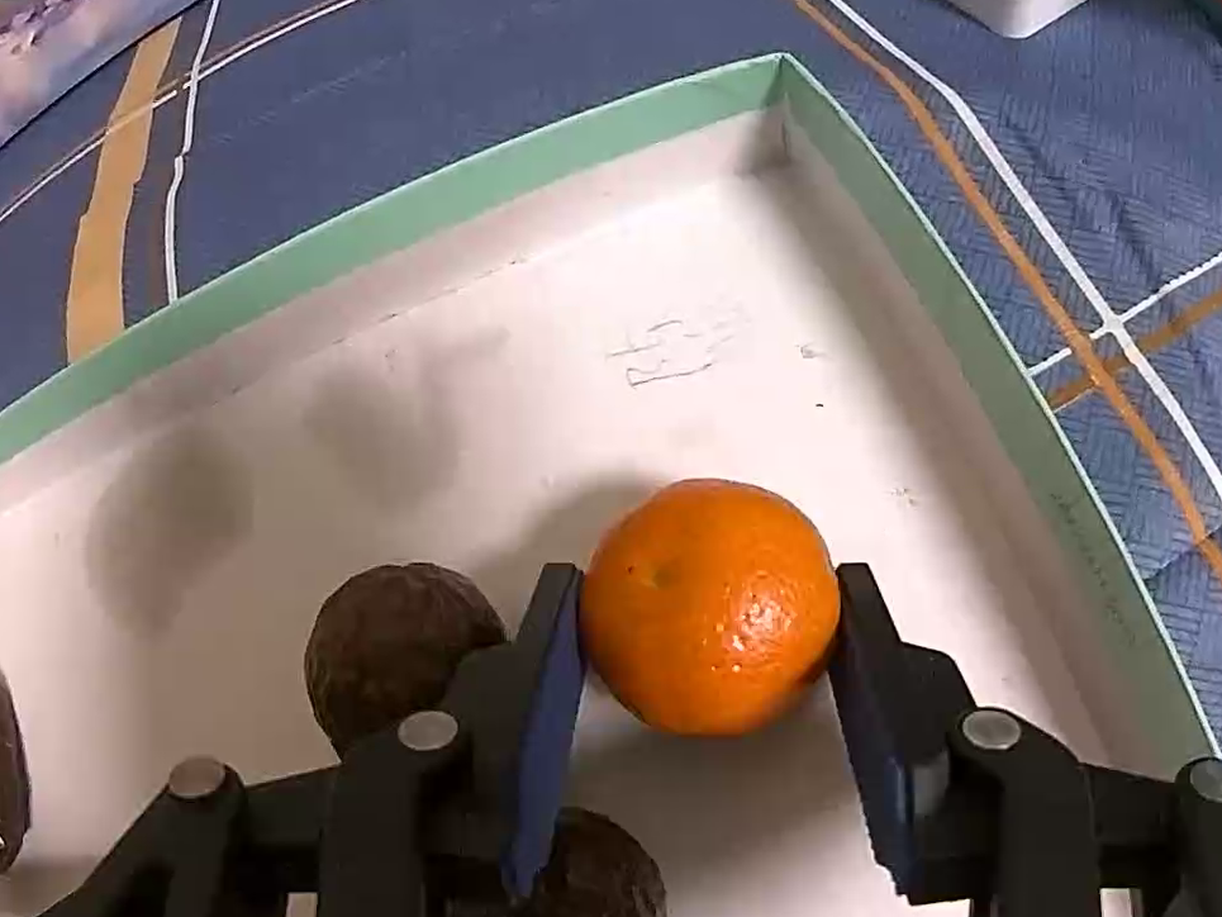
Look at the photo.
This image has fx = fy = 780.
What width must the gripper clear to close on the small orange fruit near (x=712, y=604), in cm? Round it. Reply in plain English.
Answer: To fit around the small orange fruit near (x=712, y=604), the fingers should spread 4 centimetres.
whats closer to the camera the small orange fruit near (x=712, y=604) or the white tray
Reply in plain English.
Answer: Looking at the small orange fruit near (x=712, y=604) and the white tray, the camera sits closer to the small orange fruit.
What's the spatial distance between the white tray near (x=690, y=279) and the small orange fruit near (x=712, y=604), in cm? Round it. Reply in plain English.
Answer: As the crow flies, the white tray near (x=690, y=279) to the small orange fruit near (x=712, y=604) is 8 centimetres.
